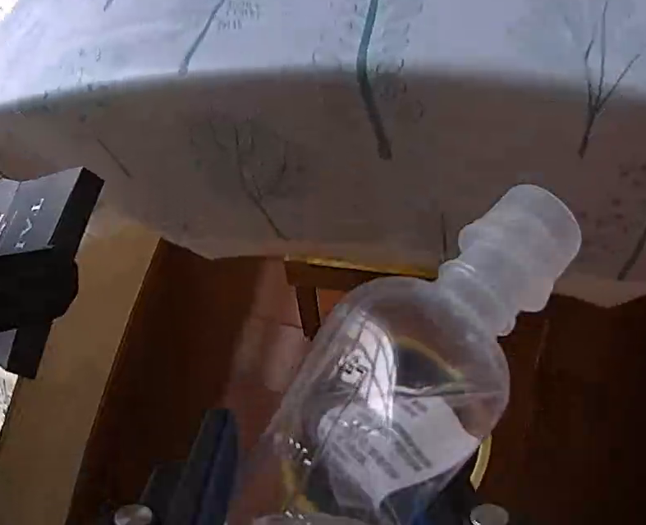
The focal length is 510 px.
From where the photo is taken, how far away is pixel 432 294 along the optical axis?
0.100m

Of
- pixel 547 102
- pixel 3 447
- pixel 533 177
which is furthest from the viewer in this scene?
pixel 3 447

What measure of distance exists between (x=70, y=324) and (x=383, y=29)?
0.705 m

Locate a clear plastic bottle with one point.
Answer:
(388, 399)

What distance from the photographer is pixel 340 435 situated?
0.297 ft

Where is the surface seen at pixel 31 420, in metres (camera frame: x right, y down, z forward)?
(-0.447, 0.238, 0.649)

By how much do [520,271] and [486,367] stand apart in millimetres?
26

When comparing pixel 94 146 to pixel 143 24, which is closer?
pixel 143 24

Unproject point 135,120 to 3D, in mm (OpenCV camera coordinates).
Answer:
(-98, -76, 244)

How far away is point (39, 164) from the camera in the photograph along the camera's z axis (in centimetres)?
31.3

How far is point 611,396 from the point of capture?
676 mm

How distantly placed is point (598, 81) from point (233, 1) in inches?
7.04

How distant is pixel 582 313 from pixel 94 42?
771 mm

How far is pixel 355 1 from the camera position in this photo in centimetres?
20.8

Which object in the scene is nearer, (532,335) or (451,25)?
(451,25)

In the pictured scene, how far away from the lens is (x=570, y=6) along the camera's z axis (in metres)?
0.178

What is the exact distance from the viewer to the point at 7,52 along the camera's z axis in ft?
0.986

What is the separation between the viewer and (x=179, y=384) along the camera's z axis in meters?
0.888
